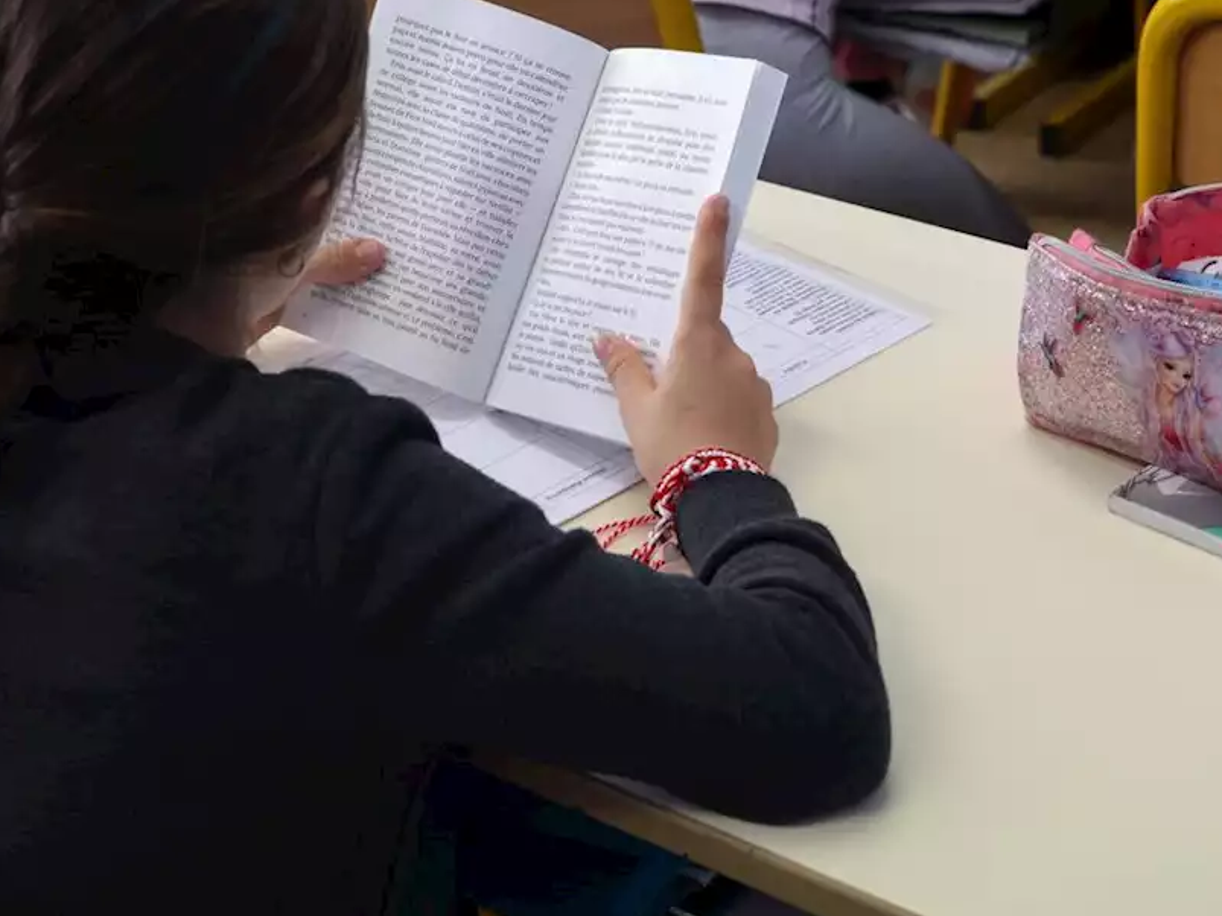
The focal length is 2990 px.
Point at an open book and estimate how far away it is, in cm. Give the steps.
Location: (530, 198)
Endpoints: (359, 353), (702, 54)
Span in the image = sqrt((702 - 359)^2 + (353 - 54)^2) = 455 px
True span ≈ 20.2 cm
Depth = focal length * true span / span in the image = 2990 * 20.2 / 455 = 132.7 cm
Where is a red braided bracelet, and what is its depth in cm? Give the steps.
Location: (671, 502)
Endpoints: (603, 548), (731, 451)
Span in the image = sqrt((731 - 603)^2 + (548 - 451)^2) = 161 px
True span ≈ 6.6 cm
Depth = focal length * true span / span in the image = 2990 * 6.6 / 161 = 122.6 cm
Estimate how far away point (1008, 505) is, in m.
1.243
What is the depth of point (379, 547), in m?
1.060
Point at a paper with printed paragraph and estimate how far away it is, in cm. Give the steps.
Location: (595, 469)
Endpoints: (268, 370), (922, 317)
Span in the image = sqrt((922 - 268)^2 + (370 - 317)^2) = 656 px
True span ≈ 30.1 cm
Depth = focal length * true span / span in the image = 2990 * 30.1 / 656 = 137.2 cm
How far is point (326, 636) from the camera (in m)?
1.065
